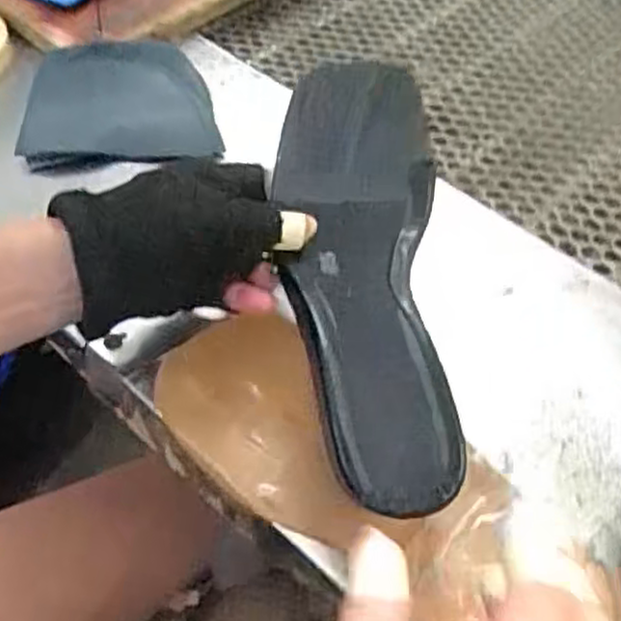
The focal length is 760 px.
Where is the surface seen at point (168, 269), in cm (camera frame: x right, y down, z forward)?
(-6.8, -2.0, 36.1)

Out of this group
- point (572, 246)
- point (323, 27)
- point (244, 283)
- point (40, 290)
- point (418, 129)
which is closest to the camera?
point (40, 290)

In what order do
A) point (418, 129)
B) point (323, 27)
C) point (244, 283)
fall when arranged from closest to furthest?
point (244, 283) → point (418, 129) → point (323, 27)

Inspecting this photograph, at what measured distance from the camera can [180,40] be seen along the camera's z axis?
22.03 inches

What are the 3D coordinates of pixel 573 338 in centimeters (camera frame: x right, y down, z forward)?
(13.8, 1.5, 40.1)

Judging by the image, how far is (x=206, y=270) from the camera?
0.362 m

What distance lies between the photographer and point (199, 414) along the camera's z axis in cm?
36.8

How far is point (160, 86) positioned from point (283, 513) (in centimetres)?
31.8

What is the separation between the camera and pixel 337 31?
2.096 feet

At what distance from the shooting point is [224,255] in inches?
14.04

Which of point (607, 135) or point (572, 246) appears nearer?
point (572, 246)

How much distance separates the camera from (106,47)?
523mm

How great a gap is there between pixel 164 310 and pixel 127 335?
36mm

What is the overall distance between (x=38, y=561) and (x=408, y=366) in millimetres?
360

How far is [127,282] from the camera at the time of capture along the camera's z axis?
367mm

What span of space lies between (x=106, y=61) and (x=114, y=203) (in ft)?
0.720

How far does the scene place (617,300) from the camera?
16.75 inches

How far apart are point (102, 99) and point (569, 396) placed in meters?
0.351

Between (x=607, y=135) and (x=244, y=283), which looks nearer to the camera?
(x=244, y=283)

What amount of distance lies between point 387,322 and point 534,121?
0.968 feet

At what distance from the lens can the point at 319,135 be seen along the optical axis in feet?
1.322

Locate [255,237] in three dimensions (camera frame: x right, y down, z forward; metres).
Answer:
(-0.026, -0.034, 0.349)

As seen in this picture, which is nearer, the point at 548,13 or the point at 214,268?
the point at 214,268
